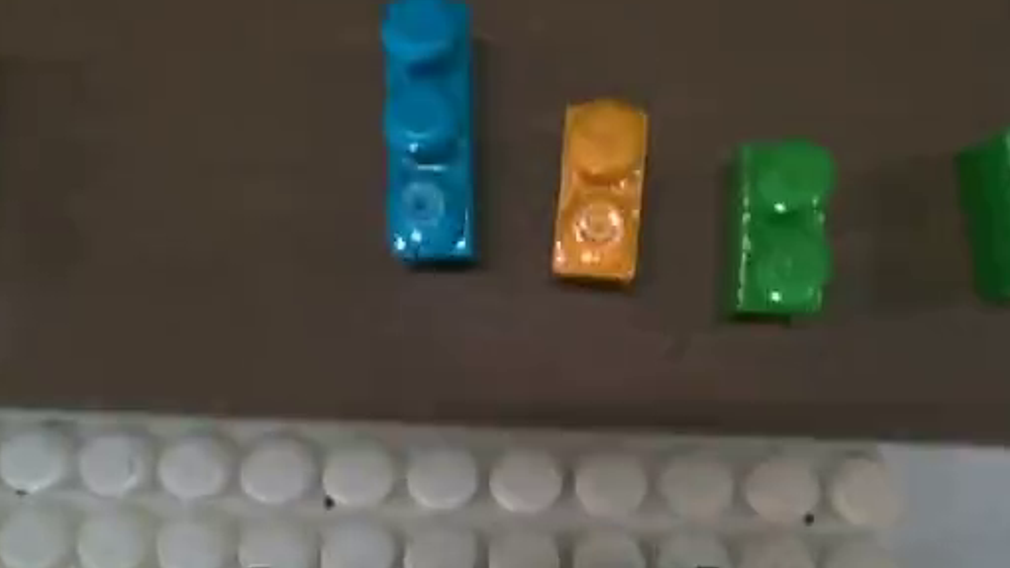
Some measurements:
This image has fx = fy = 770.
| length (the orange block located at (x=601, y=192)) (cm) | 6.4 |
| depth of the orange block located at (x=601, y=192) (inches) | 10.7 |
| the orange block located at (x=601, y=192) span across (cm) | 3.0 |
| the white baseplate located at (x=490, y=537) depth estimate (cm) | 28.8 |
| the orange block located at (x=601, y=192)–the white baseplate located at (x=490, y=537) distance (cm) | 13.4 |
